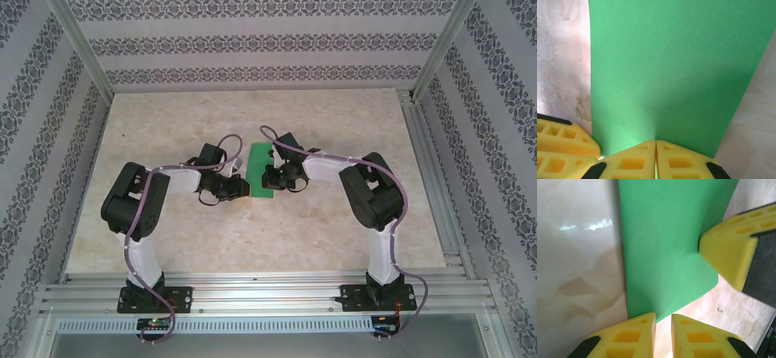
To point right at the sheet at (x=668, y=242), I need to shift 0 cm to the right and 4 cm up.
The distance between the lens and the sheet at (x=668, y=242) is 9 cm.
